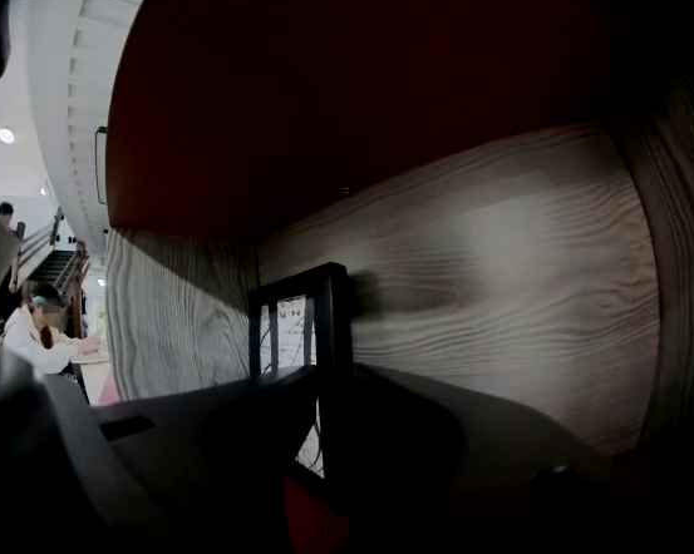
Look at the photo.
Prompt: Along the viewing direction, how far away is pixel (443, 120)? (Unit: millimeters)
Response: Pixel (443, 120) sits about 64 mm away.

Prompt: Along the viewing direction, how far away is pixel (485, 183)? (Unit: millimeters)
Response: Pixel (485, 183) sits about 81 mm away.

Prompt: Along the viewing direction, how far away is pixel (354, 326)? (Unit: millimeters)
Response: Pixel (354, 326) sits about 120 mm away.

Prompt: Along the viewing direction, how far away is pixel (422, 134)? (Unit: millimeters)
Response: Pixel (422, 134) sits about 73 mm away.

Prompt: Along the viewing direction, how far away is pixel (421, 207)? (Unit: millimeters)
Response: Pixel (421, 207) sits about 100 mm away.

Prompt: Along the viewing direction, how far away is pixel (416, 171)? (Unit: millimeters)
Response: Pixel (416, 171) sits about 101 mm away.

